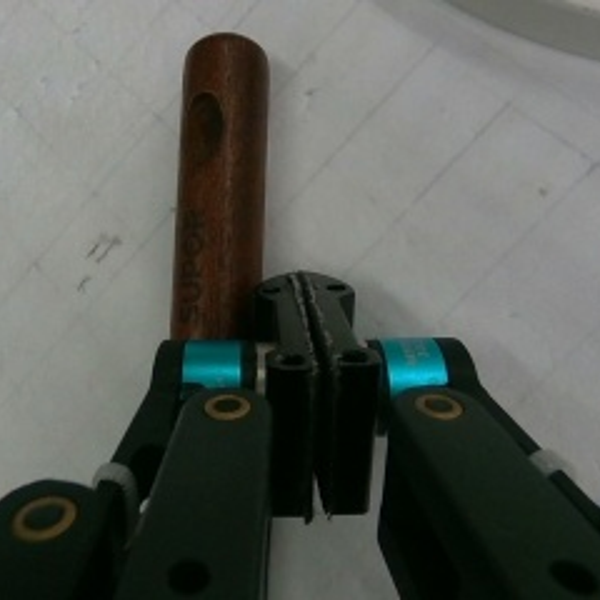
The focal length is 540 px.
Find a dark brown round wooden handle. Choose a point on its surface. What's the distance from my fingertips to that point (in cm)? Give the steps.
Where the fingertips would meet: pixel (285, 341), depth ≈ 11.2 cm
Dark brown round wooden handle: pixel (218, 258), depth ≈ 9.4 cm
Forward = object depth - fingertip depth = 9.4 - 11.2 = -1.8 cm
Right of the fingertips ≈ -1.3 cm
Down from the fingertips ≈ -1.6 cm
Total distance = sqrt(forward^2 + right^2 + down^2) = sqrt((-1.8)^2 + (-1.3)^2 + (-1.6)^2) = 2.7 cm
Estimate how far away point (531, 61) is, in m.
0.103
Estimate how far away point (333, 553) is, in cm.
10.5
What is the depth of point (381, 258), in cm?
10.8
